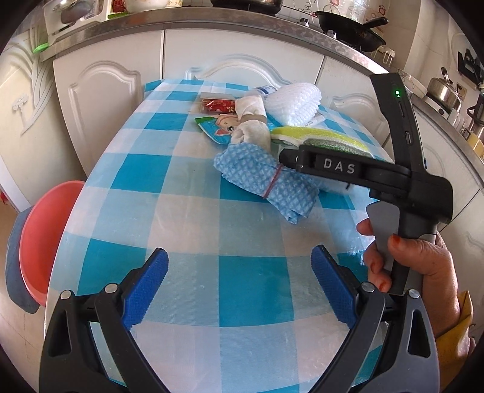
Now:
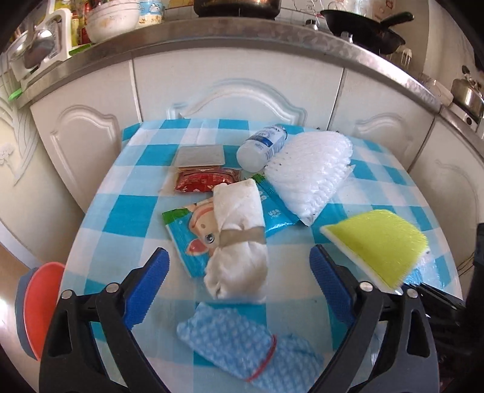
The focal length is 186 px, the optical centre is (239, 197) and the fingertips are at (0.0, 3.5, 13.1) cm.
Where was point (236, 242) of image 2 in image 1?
[251, 119]
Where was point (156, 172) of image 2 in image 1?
[183, 103]
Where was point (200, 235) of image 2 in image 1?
[223, 127]
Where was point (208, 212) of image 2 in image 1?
[228, 117]
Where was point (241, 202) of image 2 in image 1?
[254, 102]
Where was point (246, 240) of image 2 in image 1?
[257, 120]
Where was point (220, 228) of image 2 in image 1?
[241, 115]
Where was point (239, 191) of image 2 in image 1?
[253, 98]
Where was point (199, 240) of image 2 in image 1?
[223, 129]
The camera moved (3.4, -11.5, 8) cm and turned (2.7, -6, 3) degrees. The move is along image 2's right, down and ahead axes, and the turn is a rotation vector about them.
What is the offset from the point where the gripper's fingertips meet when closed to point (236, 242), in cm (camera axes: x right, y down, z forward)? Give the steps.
Same point in image 1: (251, 119)
Lens distortion: small
With the camera's turn undone = (251, 119) rotated by (-2.7, 6, -3) degrees = (266, 127)
Parallax in y = 127 - 242 = -115 px
Pixels from centre = 127 - 197 = -70 px
Depth = (focal length × move down - pixels from centre × move ahead) / parallax = (186 × (-11.5) - (-70) × 8) / (-115) = (-2139 - (-560)) / (-115) = -1579 / (-115) = 13.7 cm
Right of the camera = (x - centre x) × depth / focal length = (236 - 239) × 13.7 / 186 = -0.2 cm
Down from the camera = (y - centre y) × depth / focal length = (242 - 197) × 13.7 / 186 = 3.3 cm
From the fingertips = (right, down, depth) - fingertips = (-0.2, 3.3, 13.7) - (0.0, 3.5, 13.1) = (-0.2, -0.2, 0.6) cm
If I closed now, would that point be between the fingertips? maybe
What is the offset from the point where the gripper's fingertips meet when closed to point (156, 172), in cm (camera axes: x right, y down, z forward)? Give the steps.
Same point in image 1: (183, 103)
Lens distortion: too large to triangulate
Estimated depth ≈ 22.8 cm
Right of the camera ≈ -11.0 cm
Down from the camera ≈ -3.3 cm
From the fingertips = (right, down, depth) - fingertips = (-11.0, -3.3, 22.8) - (0.0, 3.5, 13.1) = (-11.0, -6.8, 9.7) cm
If I closed now, would that point be between the fingertips? no
